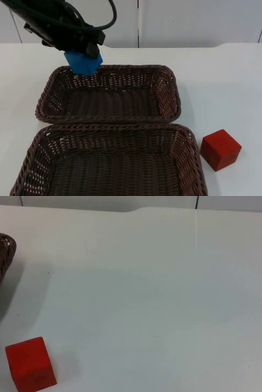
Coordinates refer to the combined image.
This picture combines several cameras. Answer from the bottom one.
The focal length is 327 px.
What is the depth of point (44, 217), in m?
0.701
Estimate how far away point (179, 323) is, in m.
0.506
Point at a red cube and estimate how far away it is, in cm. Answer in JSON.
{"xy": [30, 364], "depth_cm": 39.8}
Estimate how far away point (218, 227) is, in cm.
67.6
